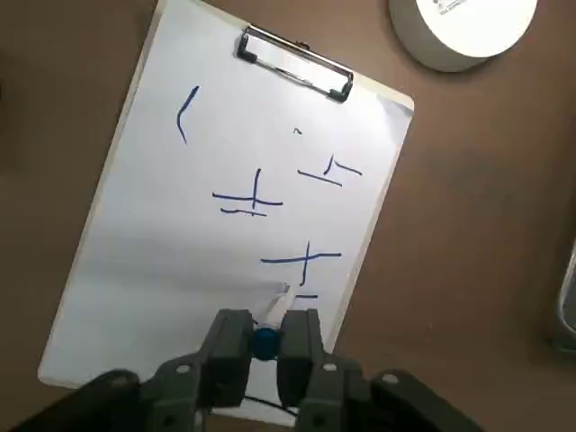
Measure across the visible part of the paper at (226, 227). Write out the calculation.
True size ≈ 21.6 cm
Endpoints: (101, 185), (356, 272)
Apparent size = √((356 - 101)² + (272 - 185)²) = 269 px
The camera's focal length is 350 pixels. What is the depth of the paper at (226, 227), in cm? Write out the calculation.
Distance from the camera = focal length × true size / apparent size = 350 × 21.6 / 269 = 28.1 cm
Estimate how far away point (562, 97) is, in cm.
34.0
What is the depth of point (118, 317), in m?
0.267
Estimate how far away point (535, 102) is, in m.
0.333
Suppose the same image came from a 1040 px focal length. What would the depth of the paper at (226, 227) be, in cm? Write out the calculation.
Distance from the camera = focal length × true size / apparent size = 1040 × 21.6 / 269 = 83.5 cm
